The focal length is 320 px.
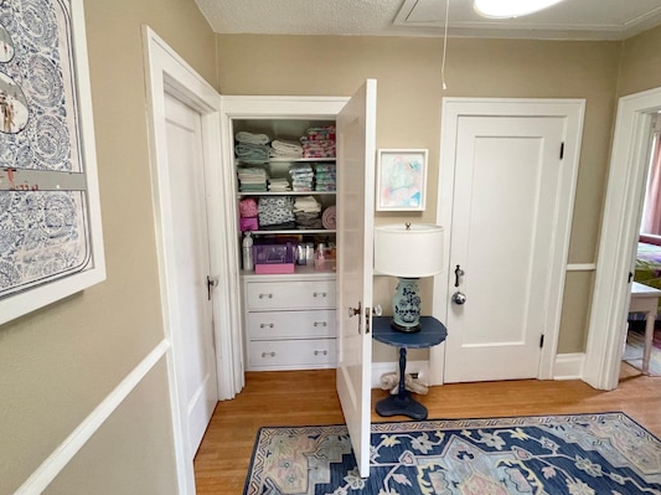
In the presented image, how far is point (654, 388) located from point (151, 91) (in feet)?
11.5

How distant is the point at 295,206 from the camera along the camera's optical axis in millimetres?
2471

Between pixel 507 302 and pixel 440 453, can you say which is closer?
pixel 440 453

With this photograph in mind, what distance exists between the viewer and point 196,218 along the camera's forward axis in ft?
5.95

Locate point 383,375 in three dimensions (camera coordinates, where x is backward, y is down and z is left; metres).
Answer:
(-2.32, 0.91, -0.38)

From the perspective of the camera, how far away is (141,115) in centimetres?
105

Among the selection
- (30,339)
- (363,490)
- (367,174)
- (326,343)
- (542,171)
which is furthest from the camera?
(326,343)

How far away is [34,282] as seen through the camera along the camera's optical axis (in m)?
0.65

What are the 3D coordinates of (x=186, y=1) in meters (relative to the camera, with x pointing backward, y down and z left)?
(-1.42, -1.14, 0.67)

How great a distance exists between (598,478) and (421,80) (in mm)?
2381

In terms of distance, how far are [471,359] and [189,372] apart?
1910 mm

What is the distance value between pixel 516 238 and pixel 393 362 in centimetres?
124

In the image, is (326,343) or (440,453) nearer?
(440,453)

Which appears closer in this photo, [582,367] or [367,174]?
[367,174]

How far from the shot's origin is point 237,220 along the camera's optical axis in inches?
87.5

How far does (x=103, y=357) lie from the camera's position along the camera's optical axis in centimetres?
90

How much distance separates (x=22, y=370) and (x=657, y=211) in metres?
7.61

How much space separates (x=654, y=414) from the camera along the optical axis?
206cm

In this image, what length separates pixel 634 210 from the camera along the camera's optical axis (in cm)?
204

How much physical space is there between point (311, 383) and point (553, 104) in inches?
99.3

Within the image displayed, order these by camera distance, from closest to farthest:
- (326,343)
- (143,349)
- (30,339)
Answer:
(30,339)
(143,349)
(326,343)

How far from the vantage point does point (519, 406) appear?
2.16 m

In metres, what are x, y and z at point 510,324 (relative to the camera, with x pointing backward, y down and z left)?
(-2.34, 0.55, -1.30)
